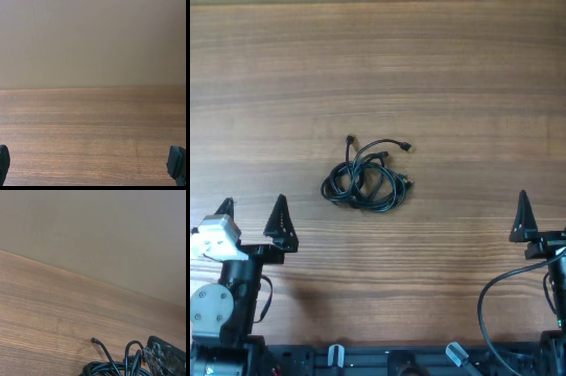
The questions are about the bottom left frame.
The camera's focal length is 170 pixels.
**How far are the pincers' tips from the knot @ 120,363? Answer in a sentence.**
The Euclidean distance from the gripper fingertips to the knot @ 120,363 is 247 mm.

